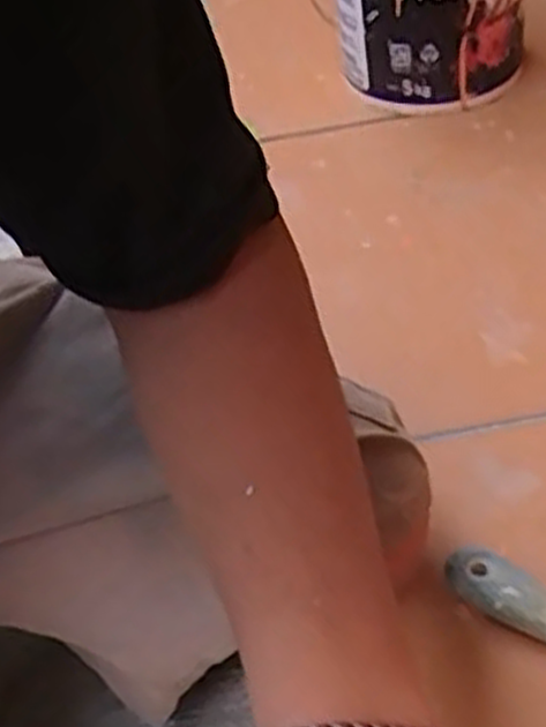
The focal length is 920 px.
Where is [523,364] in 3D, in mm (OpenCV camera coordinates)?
(174, 0, 631)

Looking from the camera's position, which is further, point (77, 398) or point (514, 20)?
point (514, 20)

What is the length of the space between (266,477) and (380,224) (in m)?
0.527

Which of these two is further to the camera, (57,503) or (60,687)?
(60,687)

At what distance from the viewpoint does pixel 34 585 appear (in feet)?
1.347

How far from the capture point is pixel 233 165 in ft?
1.108

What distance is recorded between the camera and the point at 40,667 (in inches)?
21.69

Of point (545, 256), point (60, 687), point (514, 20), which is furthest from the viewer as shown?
point (514, 20)

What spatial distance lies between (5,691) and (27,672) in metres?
0.017

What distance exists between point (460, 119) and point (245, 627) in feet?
2.326

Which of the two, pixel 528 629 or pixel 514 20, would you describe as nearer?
pixel 528 629

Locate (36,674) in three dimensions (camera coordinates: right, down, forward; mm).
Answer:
(-141, 186, 551)

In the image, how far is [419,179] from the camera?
820mm

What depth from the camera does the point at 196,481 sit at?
306 mm

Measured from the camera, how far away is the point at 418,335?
67.6cm

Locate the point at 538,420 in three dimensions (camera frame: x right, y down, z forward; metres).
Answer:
(0.174, 0.037, 0.590)

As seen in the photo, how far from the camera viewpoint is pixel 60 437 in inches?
16.19

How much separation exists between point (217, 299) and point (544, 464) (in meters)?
0.313

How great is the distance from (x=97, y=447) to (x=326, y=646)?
0.614 feet

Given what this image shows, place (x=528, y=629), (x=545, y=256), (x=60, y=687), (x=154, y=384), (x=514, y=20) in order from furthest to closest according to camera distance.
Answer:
(x=514, y=20), (x=545, y=256), (x=60, y=687), (x=528, y=629), (x=154, y=384)

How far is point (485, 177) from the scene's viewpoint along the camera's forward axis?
0.800 m

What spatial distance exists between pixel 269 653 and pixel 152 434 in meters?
0.096

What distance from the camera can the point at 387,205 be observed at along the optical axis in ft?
2.637
